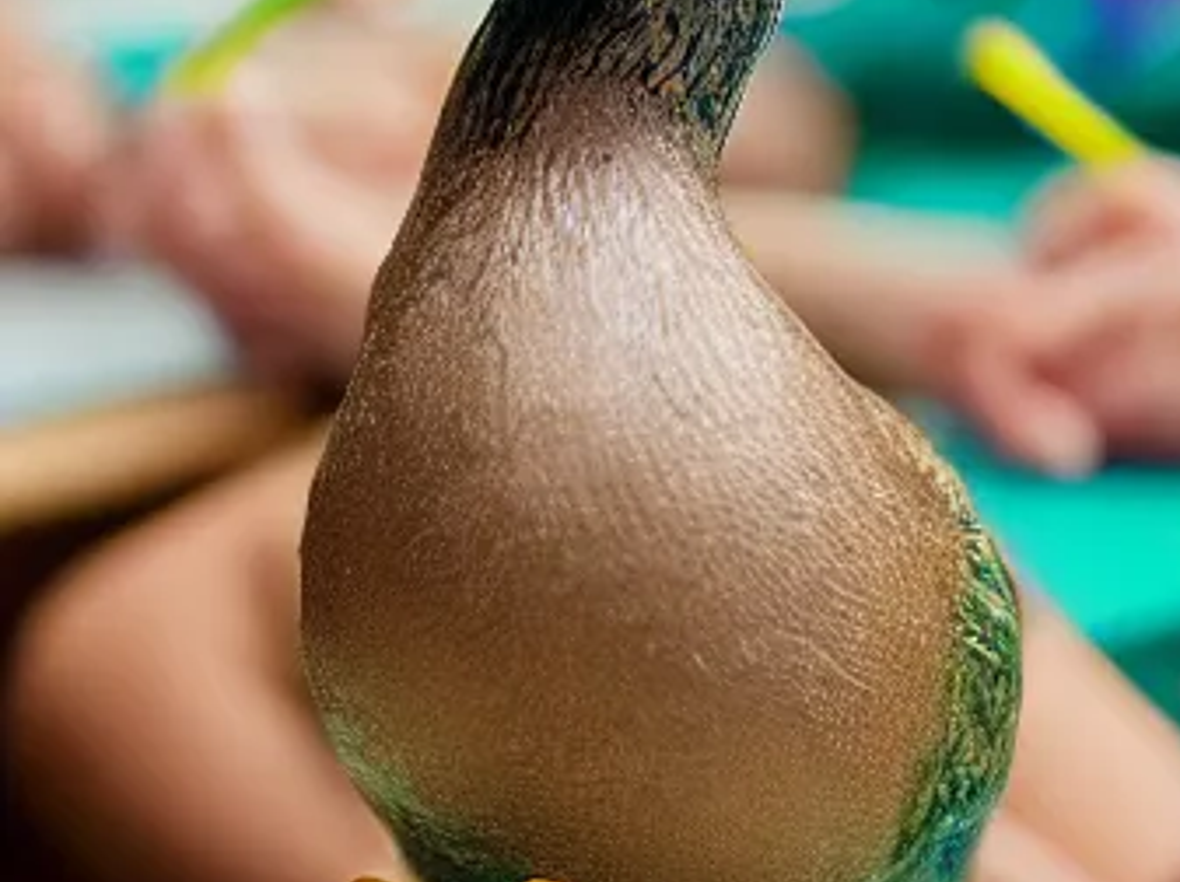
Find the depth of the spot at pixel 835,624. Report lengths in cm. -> 129.3 centimeters
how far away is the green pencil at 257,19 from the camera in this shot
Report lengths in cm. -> 150.4 centimeters
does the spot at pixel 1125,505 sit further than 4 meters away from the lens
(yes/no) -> no
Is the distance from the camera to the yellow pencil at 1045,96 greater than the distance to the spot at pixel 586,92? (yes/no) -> yes
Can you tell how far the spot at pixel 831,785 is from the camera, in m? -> 1.299 meters
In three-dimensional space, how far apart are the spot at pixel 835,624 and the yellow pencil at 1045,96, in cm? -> 37.0 centimeters
